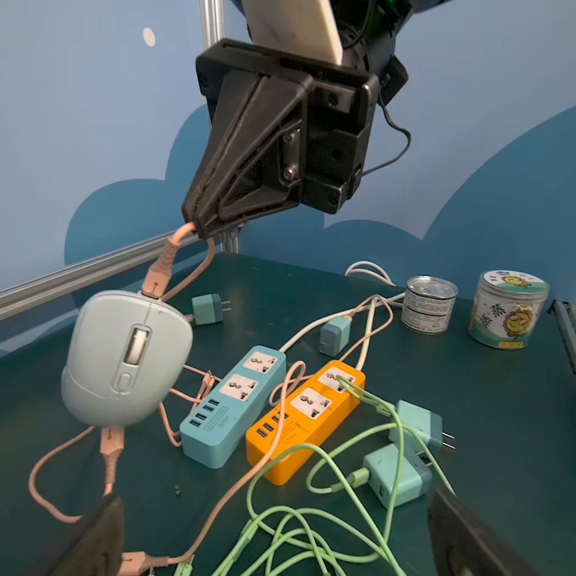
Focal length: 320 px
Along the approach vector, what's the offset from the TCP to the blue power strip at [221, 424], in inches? 6.5in
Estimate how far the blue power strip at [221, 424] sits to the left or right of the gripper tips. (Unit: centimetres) 5.2cm to the left
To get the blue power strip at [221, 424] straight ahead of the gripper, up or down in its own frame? down
